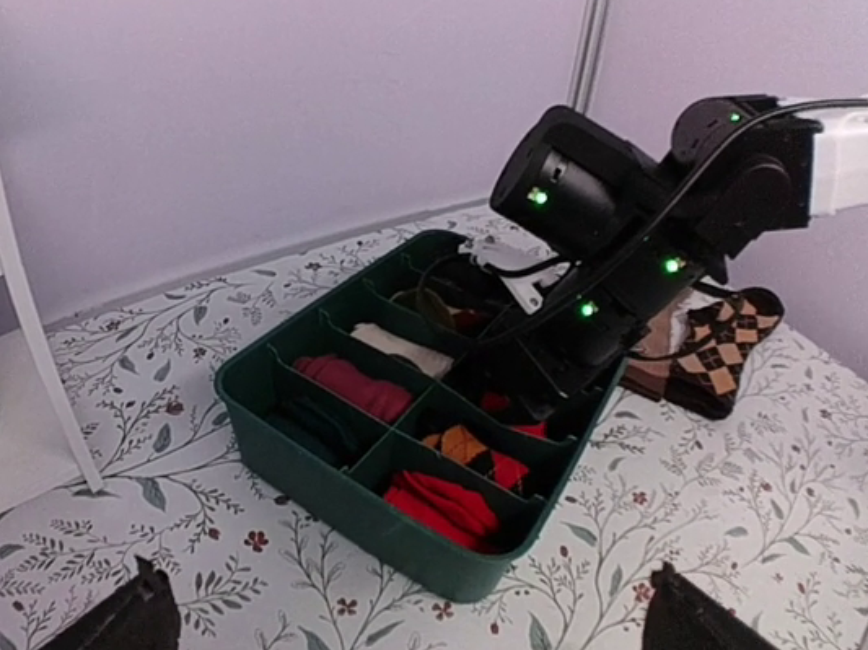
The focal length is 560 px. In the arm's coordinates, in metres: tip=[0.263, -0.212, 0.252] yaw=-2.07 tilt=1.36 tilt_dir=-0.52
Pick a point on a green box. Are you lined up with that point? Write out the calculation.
Green box: at (256, 378)
Going straight down, the gripper lands: below the image
Gap right in the image: about -0.092 m
Gap up in the image: about 0.250 m
Image right, in the arm's axes = (cos(yaw), sin(yaw)) = (cos(-2.07), sin(-2.07)) = (-0.479, -0.878)
Image up, in the arm's axes = (-sin(yaw), cos(yaw)) = (0.878, -0.479)
Move = gap right * image right + gap up * image up = -0.092 * (-0.479, -0.878) + 0.250 * (0.878, -0.479) = (0.264, -0.039) m
New position = tip + move = (0.263, -0.212) + (0.264, -0.039) = (0.527, -0.251) m
Distance to move = sqrt(0.264^2 + (-0.039)^2) = 0.267 m
Lined up (within 0.02 m)? 0.267 >= 0.02, so no
